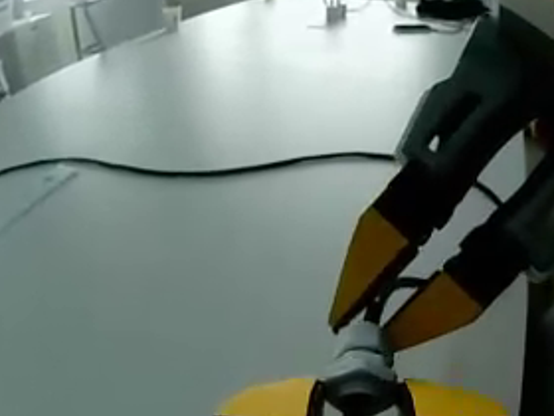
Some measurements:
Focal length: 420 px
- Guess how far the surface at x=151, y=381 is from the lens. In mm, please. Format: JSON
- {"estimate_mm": 284}
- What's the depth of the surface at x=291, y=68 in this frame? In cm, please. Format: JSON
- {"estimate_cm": 84.9}
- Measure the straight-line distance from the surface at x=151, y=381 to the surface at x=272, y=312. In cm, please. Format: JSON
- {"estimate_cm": 11.2}
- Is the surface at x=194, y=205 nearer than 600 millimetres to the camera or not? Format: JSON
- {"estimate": true}
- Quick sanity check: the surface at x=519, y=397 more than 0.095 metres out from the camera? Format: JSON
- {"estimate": true}
